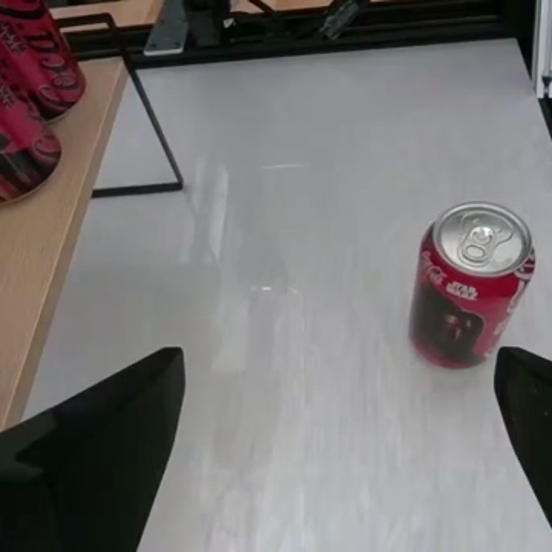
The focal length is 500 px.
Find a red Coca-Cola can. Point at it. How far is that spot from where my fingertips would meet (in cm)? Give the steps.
Where the fingertips would meet: pixel (335, 367), depth ≈ 11.0 cm
Red Coca-Cola can: pixel (473, 287), depth ≈ 27.5 cm
Ahead = object depth − fingertip depth = 27.5 − 11.0 = 16.5 cm
Right of the fingertips ≈ 9.2 cm
Down from the fingertips ≈ -1.5 cm
Distance = √(ahead² + right² + down²) = √(16.5² + 9.2² + (-1.5)²) = 19.0 cm
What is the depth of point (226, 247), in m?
0.454
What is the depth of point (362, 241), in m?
0.438
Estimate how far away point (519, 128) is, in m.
0.488
